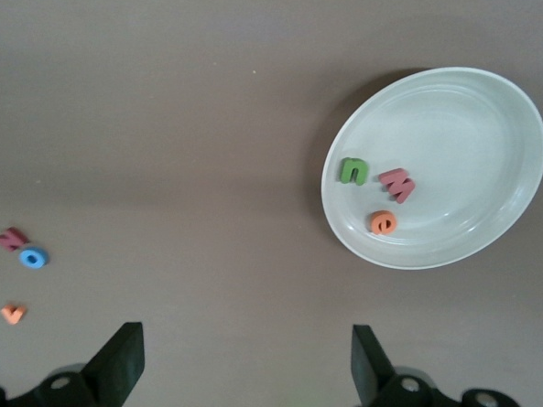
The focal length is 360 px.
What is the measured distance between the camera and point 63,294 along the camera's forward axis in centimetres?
42.3

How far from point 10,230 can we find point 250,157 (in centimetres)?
27.1

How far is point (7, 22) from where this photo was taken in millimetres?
286

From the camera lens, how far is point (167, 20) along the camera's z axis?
0.28 metres

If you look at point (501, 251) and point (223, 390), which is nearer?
point (501, 251)

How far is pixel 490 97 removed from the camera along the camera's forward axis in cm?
29.3

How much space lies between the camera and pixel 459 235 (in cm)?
36.0

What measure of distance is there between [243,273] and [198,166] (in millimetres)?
137

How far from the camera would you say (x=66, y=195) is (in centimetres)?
36.0

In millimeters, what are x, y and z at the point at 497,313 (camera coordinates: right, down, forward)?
(276, 134, 426)

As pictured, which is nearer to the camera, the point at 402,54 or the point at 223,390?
the point at 402,54

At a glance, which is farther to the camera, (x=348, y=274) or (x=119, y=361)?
(x=348, y=274)

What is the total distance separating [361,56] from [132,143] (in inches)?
8.61

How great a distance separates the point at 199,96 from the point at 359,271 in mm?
252

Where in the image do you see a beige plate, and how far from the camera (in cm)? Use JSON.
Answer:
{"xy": [473, 129], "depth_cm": 31.5}

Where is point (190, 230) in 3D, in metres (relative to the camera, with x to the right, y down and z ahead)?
(-0.085, 0.028, 0.377)

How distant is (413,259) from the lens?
1.207ft

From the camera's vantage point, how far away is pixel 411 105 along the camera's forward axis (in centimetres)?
30.5
